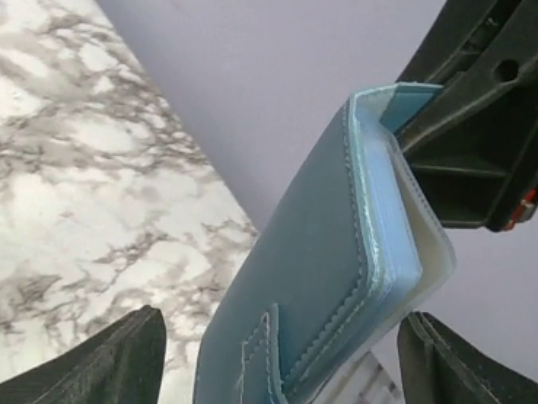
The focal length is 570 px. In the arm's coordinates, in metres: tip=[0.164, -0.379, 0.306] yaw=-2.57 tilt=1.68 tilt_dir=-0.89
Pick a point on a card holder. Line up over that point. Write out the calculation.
Card holder: pixel (352, 253)
Where the gripper would land: (280, 326)
Offset right in the picture: about -0.005 m (measured in the arm's xy plane; from this camera angle, the point appears right of the landing spot)
Offset up in the picture: about 0.002 m
Picture right, in the arm's axes = (cos(yaw), sin(yaw)) = (cos(-2.57), sin(-2.57)) = (-0.841, -0.541)
Picture up, in the arm's axes = (-sin(yaw), cos(yaw)) = (0.541, -0.841)
Move = offset right * picture right + offset up * picture up = -0.005 * (-0.841, -0.541) + 0.002 * (0.541, -0.841) = (0.005, 0.001) m
Target = tip + move = (0.164, -0.379) + (0.005, 0.001) = (0.169, -0.378) m
Distance to move = sqrt(0.005^2 + 0.001^2) = 0.005 m
Lined up already (within 0.02 m)? 0.005 < 0.02, so yes
